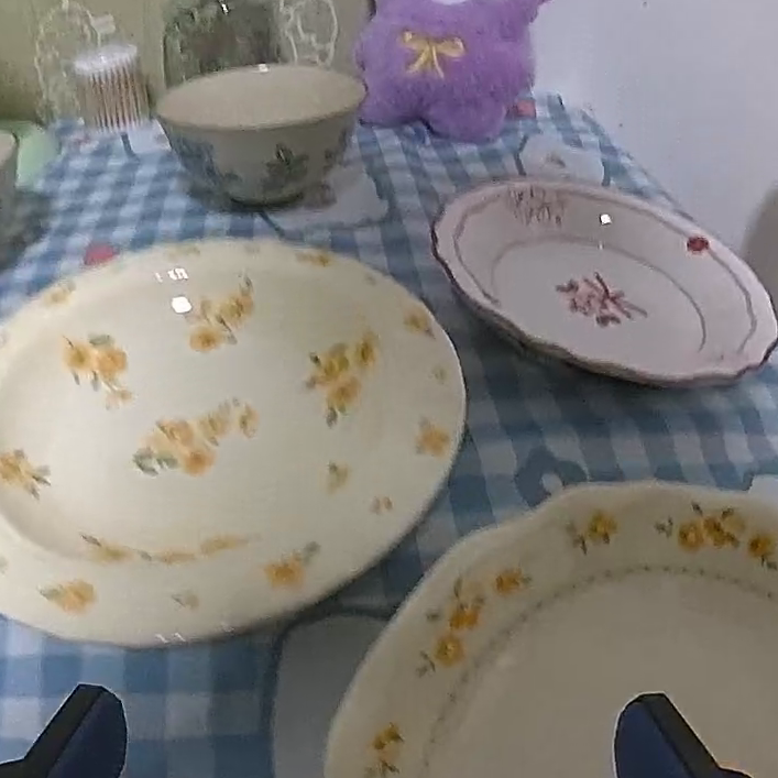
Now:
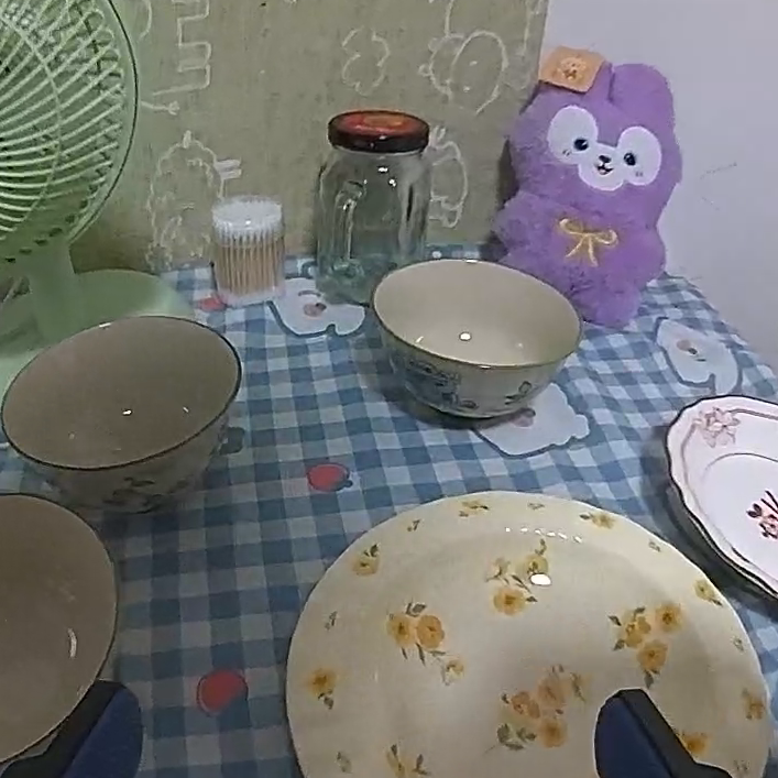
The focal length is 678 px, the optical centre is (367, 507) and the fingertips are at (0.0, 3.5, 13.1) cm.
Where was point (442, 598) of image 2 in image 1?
[133, 332]
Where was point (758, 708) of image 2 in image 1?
[438, 441]
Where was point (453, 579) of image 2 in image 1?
[150, 315]
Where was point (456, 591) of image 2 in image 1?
[150, 327]
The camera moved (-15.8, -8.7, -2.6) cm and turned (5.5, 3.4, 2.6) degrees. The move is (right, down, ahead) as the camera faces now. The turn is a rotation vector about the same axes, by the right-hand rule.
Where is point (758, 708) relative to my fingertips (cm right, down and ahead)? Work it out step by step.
In image 1: (438, 441)
Lens distortion: too large to triangulate
Depth ≈ 24.7 cm
Right of the camera ≈ 16.8 cm
Down from the camera ≈ 8.6 cm
Offset = (right, down, depth) − fingertips = (16.8, 8.6, 24.7) − (0.0, 3.5, 13.1) = (16.8, 5.1, 11.6) cm
Between the fingers? no
